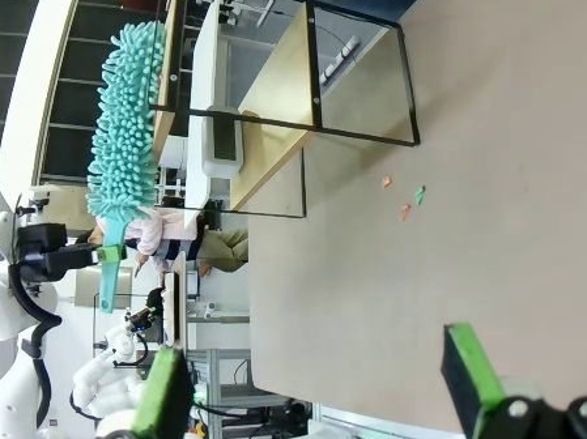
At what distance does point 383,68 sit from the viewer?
2.287 ft

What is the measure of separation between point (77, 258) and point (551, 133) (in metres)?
0.579

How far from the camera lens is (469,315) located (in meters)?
0.516

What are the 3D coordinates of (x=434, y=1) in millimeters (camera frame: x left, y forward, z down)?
(-187, 567, -287)

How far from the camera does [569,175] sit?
1.278 ft

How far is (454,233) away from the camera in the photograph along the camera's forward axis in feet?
1.800

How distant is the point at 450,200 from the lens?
555 millimetres

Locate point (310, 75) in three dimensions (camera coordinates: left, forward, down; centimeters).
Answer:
(-1.8, 50.2, -15.7)

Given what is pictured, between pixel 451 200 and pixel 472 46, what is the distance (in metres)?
0.186

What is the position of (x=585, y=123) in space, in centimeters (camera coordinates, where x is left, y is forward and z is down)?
(-26.2, 36.7, -8.5)

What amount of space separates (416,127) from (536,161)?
0.202 metres

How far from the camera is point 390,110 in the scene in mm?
677

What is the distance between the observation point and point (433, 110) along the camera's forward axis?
22.91 inches

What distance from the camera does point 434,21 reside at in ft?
1.874

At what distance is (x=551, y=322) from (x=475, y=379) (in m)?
0.359

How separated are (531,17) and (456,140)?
175 millimetres

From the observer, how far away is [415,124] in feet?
1.991
